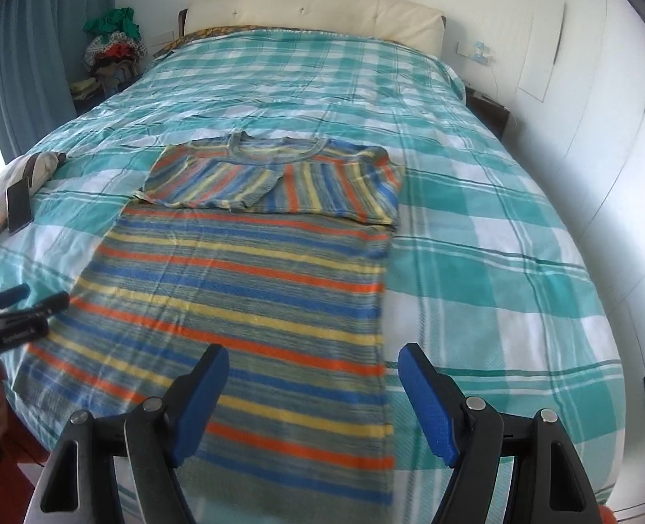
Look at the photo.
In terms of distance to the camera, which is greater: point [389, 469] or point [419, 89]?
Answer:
point [419, 89]
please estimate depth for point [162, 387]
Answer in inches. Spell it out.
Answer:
seven inches
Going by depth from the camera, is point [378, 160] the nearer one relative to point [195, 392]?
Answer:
no
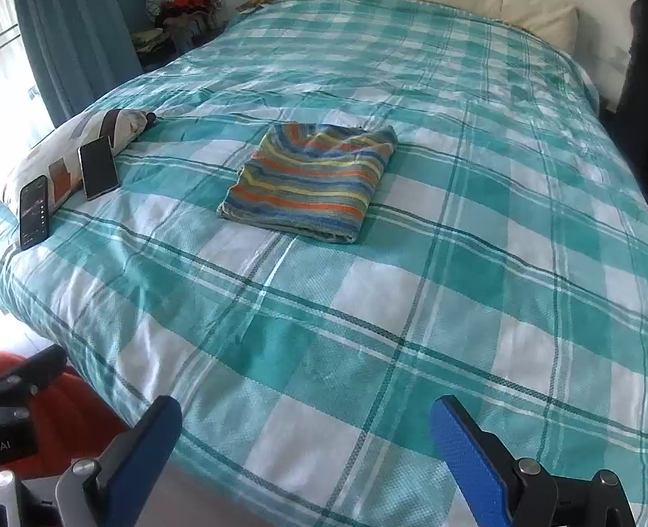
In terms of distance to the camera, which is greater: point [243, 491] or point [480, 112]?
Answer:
point [480, 112]
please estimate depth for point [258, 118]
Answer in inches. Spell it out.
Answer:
twenty-three inches
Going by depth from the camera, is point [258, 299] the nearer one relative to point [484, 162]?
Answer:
yes
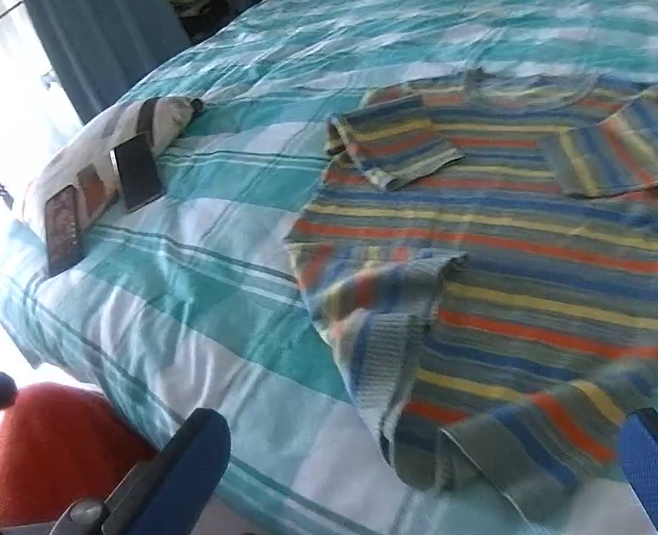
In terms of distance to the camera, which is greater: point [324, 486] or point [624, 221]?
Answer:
point [624, 221]
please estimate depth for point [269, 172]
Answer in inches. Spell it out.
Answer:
twenty-three inches
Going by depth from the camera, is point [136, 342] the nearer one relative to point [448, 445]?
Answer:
no
